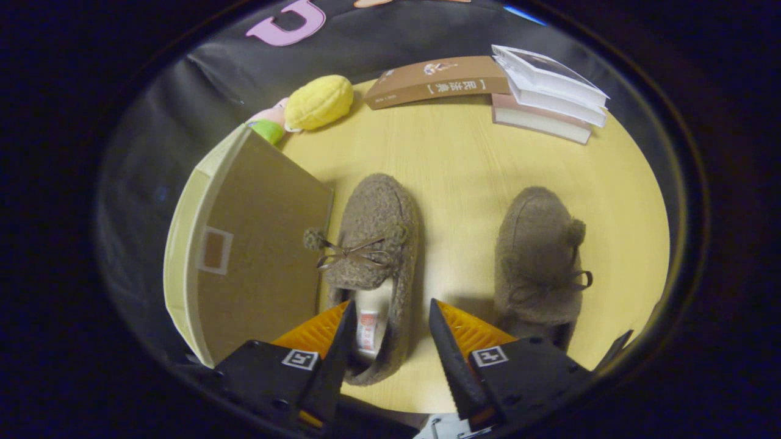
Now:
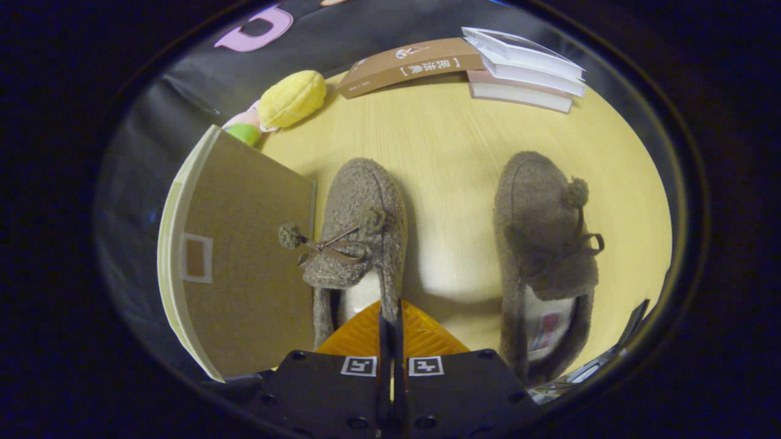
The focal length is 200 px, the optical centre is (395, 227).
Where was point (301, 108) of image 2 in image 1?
[327, 114]
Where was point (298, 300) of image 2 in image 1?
[304, 298]
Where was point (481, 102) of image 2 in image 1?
[501, 128]
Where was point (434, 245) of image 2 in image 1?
[438, 262]
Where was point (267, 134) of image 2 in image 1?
[290, 134]
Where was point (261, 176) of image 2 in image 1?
[284, 179]
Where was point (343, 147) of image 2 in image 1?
[364, 158]
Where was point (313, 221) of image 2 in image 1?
[328, 226]
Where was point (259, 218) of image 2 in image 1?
[278, 219]
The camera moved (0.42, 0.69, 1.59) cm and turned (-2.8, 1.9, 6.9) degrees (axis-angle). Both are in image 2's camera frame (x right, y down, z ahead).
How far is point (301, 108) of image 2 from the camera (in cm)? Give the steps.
Same point in image 1: (327, 114)
Lens distortion: too large to triangulate
Estimated depth ≈ 28.5 cm
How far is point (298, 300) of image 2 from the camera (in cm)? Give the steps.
Same point in image 1: (304, 298)
Lens distortion: too large to triangulate
Estimated depth ≈ 19.3 cm
